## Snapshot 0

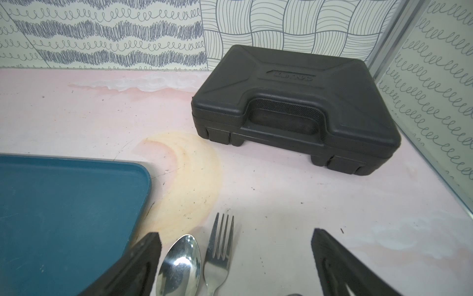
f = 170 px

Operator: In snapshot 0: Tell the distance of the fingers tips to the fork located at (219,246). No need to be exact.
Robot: 7 cm
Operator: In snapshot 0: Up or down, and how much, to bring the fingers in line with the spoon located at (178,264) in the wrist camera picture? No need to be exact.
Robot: 5 cm down
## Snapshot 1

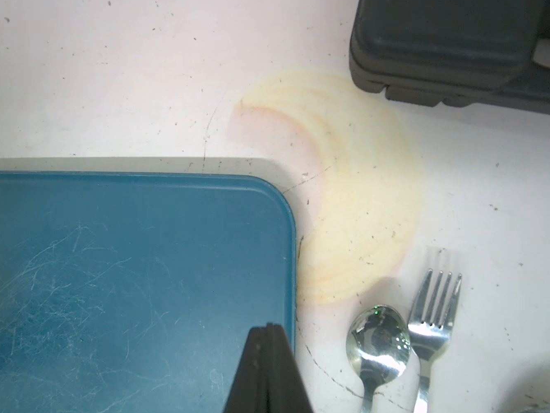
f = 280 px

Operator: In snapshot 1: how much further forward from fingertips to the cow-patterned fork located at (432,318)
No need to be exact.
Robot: 5 cm
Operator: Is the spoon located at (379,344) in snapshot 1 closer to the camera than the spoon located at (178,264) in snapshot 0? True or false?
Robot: False
